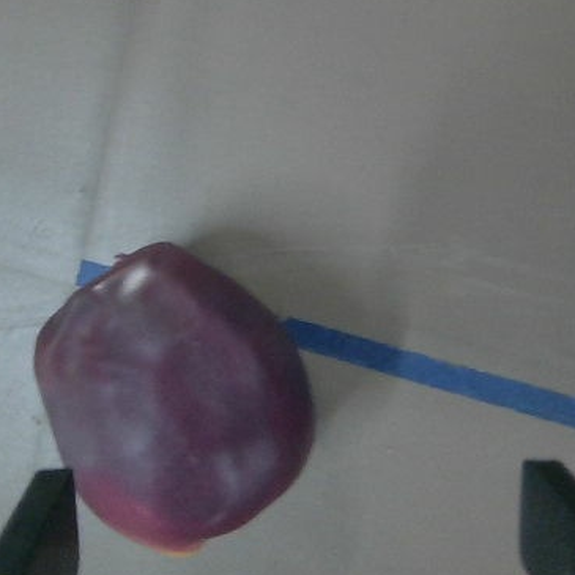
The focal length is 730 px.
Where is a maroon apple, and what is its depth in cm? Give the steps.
Location: (175, 389)
Edge pixels: (88, 284), (256, 514)
Size in pixels = sqrt((256 - 88)^2 + (514 - 284)^2) = 285 px
Physical size ≈ 8.6 cm
Depth = focal length * physical size / size in pixels = 730 * 8.6 / 285 = 22.0 cm
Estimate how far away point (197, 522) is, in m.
0.212
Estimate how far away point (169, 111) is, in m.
0.250
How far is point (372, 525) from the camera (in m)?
0.250
